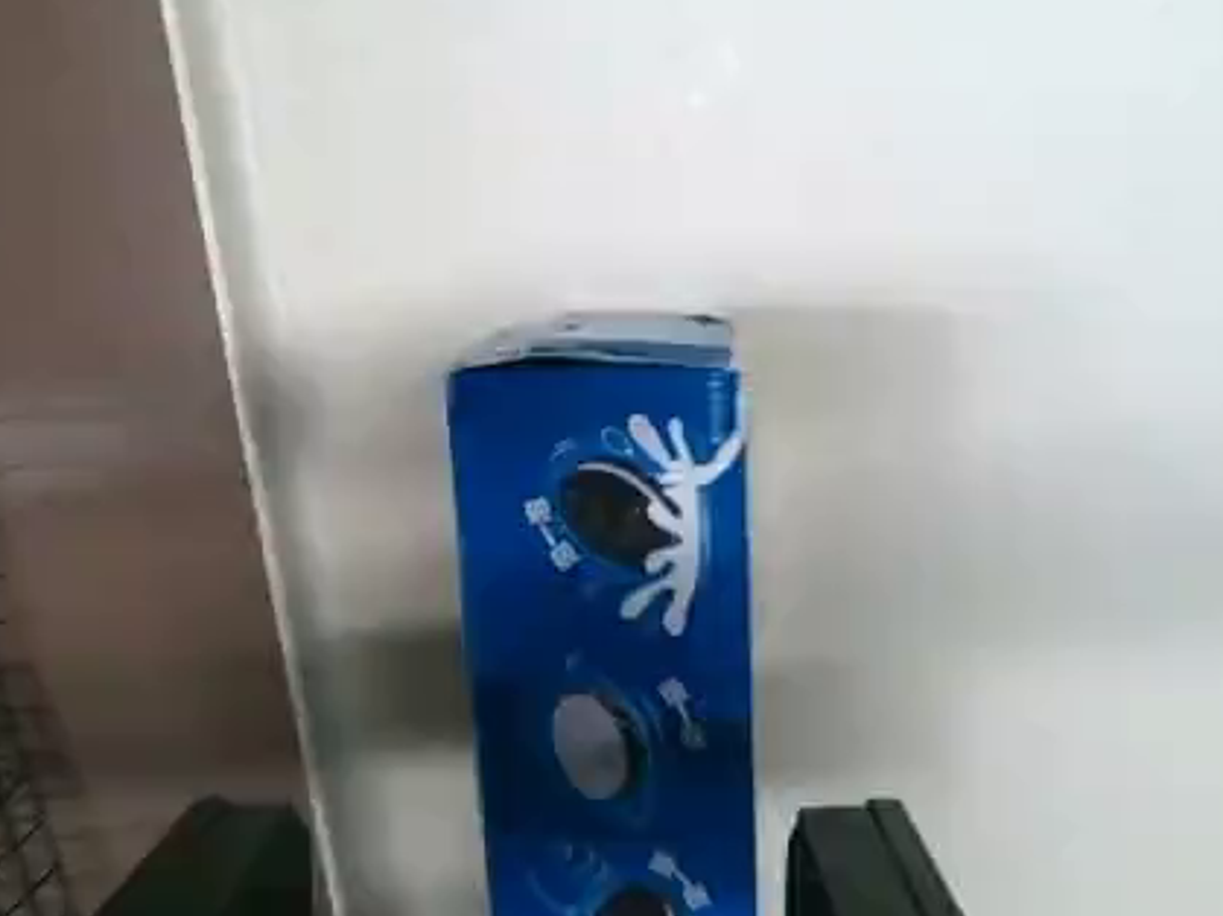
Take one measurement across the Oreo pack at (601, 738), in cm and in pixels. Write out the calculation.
Actual size ≈ 5.1 cm
Endpoints: (477, 742), (751, 735)
Size in pixels = √((751 - 477)² + (742 - 735)²) = 274 px
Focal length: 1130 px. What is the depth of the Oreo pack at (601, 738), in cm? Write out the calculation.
Depth = focal length × actual size / size in pixels = 1130 × 5.1 / 274 = 21.0 cm
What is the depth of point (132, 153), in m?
0.259
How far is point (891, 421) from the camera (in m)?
0.252
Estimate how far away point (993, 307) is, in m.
0.244
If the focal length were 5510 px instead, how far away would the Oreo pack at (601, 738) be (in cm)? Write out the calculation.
Depth = focal length × actual size / size in pixels = 5510 × 5.1 / 274 = 102.6 cm
